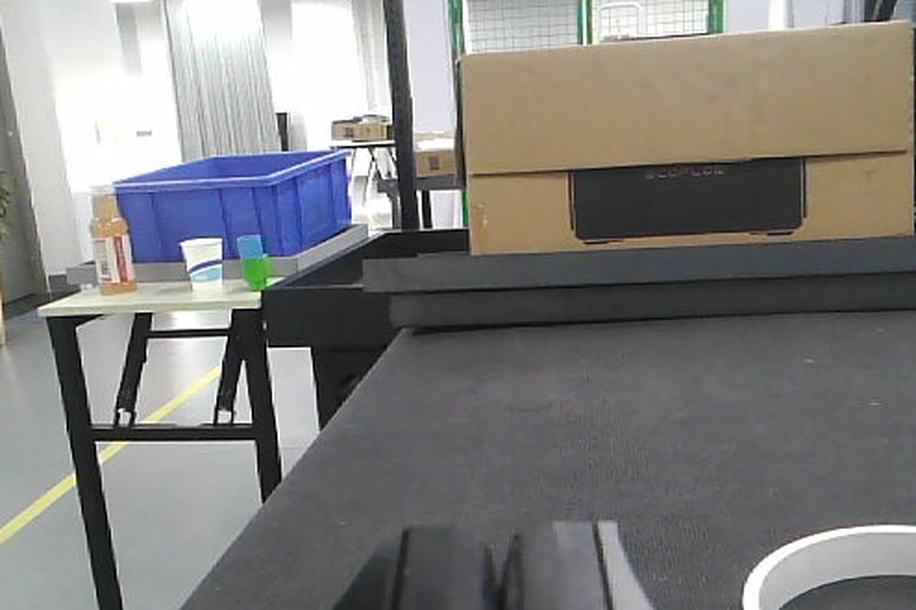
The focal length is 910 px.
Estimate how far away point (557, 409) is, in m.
0.75
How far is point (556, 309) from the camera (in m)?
1.06
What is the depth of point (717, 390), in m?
0.76
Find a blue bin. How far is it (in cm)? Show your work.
Location: (287, 198)
Opposite edges: (123, 214), (348, 199)
Size in pixels = √((348 - 123)² + (214 - 199)²) = 225 px
Real size ≈ 47.1 cm
Distance = focal length × real size / size in pixels = 910 × 47.1 / 225 = 190.5 cm
